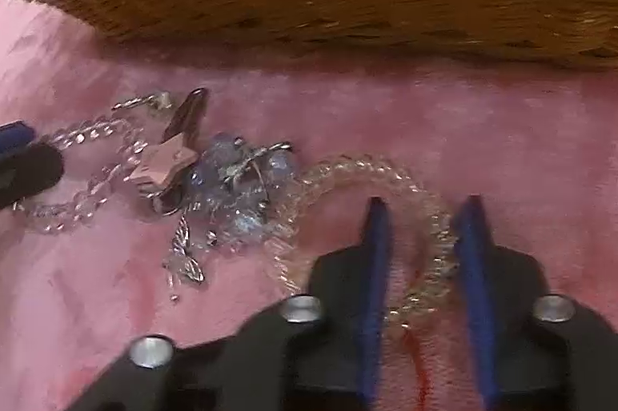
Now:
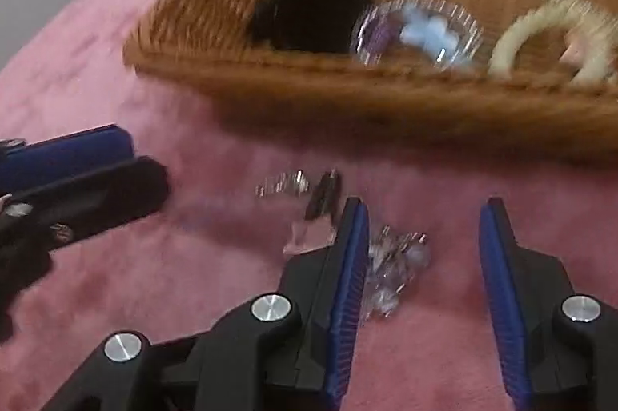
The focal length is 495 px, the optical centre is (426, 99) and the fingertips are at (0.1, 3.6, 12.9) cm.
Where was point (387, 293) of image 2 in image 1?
[254, 221]
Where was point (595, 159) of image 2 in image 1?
[500, 54]
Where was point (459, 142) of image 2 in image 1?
[338, 41]
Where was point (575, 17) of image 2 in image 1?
out of view
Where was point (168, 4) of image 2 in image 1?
out of view
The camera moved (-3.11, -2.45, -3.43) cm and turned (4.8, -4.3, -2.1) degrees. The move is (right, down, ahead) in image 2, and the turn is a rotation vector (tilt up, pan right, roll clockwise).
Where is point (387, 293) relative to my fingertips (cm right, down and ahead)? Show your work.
In image 1: (254, 221)
Lens distortion: too large to triangulate
Depth ≈ 16.3 cm
Right of the camera ≈ -1.3 cm
Down from the camera ≈ 6.8 cm
From the fingertips = (right, down, depth) - fingertips = (-1.3, 6.8, 16.3) - (0.1, 3.6, 12.9) = (-1.4, 3.2, 3.4) cm
Between the fingers? no
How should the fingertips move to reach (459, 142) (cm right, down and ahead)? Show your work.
In image 1: (338, 41)
Lens distortion: small
Corrected for the turn = (338, 41) rotated by (-4.8, 4.3, 2.1) degrees = (378, 81)
Parallax in x = 378 - 459 = -81 px
Pixels from centre = 378 - 426 = -48 px
Depth = (focal length · move right - pixels from centre · move ahead) / parallax = (495 · (-3.11) - (-48) · (-3.43)) / (-81) = (-1539.45 - 164.64) / (-81) = -1704.09 / (-81) = 21.0 cm
Right of the camera = (x - centre x) · depth / focal length = (459 - 426) · 21.0 / 495 = 1.4 cm
Down from the camera = (y - centre y) · depth / focal length = (142 - 99) · 21.0 / 495 = 1.8 cm
From the fingertips = (right, down, depth) - fingertips = (1.4, 1.8, 21.0) - (0.1, 3.6, 12.9) = (1.3, -1.8, 8.1) cm
Between the fingers? no
